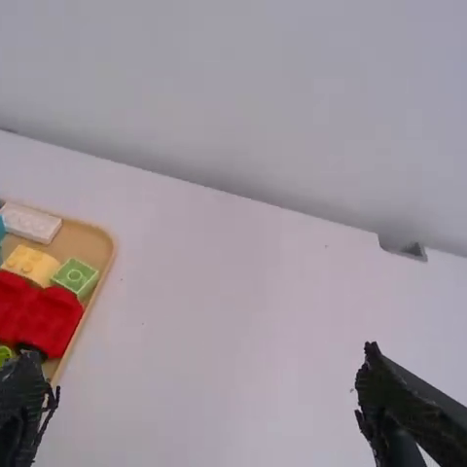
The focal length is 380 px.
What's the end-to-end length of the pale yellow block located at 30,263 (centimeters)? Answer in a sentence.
It's 4.4 centimeters long.
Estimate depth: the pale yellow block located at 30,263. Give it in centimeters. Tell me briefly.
35.9 centimeters from the camera.
